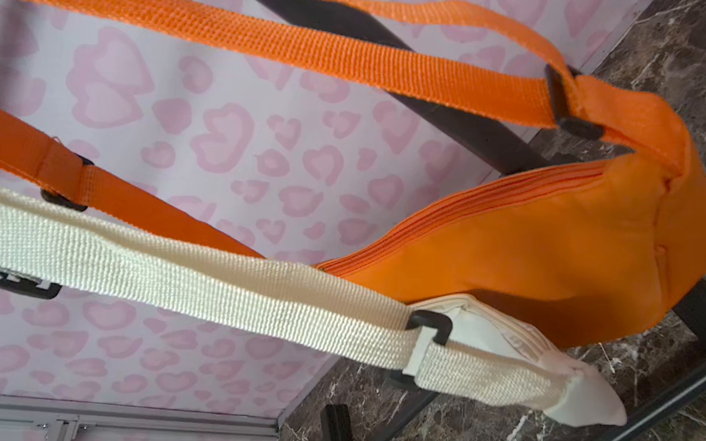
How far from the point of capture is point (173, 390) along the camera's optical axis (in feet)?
2.917

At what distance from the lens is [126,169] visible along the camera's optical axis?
1.882 ft

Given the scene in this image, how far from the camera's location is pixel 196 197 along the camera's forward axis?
0.611 metres

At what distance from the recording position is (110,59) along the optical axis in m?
0.482

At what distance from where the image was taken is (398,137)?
0.553 m

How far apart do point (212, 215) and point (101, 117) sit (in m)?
0.180

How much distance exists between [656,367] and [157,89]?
1.913ft

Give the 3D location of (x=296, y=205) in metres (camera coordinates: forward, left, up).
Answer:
(0.629, 0.080, 0.022)

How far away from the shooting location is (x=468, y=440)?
46.9 centimetres

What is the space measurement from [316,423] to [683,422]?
25.17 inches

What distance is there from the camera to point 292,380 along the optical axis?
89.6cm

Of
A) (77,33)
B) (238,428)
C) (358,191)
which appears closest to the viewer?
(77,33)

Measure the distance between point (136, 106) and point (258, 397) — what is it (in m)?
0.631

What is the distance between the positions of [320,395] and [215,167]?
18.75 inches

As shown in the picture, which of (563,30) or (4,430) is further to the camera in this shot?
(4,430)

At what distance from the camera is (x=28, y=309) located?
716mm

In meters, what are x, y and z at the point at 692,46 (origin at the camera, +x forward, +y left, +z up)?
(0.392, -0.378, 0.181)

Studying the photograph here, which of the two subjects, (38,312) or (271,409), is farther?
(271,409)

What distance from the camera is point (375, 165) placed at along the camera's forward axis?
1.908ft

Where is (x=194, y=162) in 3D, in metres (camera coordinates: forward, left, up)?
(0.572, 0.206, 0.074)

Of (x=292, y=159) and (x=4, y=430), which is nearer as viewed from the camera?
(x=292, y=159)

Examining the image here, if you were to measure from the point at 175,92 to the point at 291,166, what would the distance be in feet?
0.527

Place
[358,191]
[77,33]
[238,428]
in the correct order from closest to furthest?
[77,33] → [358,191] → [238,428]
